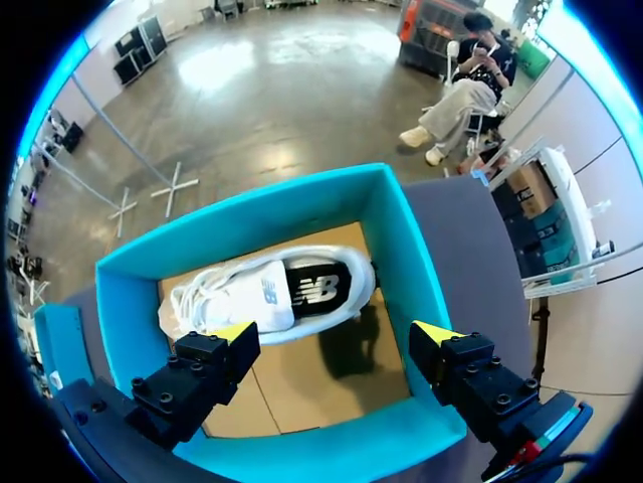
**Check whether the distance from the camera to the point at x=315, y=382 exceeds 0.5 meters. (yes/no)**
no

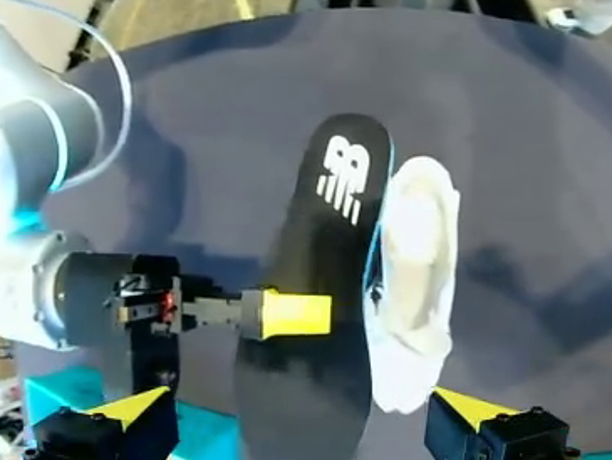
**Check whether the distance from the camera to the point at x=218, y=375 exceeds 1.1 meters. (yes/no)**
no

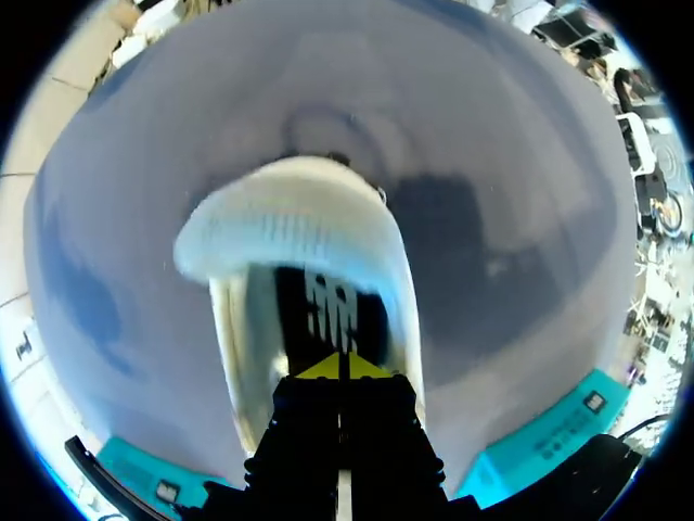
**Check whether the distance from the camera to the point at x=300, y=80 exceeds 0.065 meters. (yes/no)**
yes

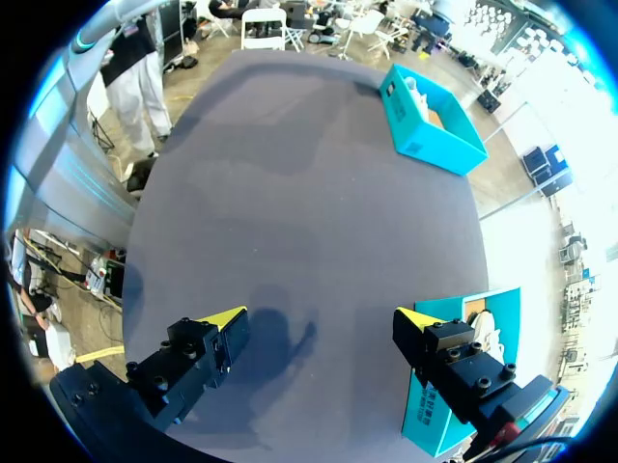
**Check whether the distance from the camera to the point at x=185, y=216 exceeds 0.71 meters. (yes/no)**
no

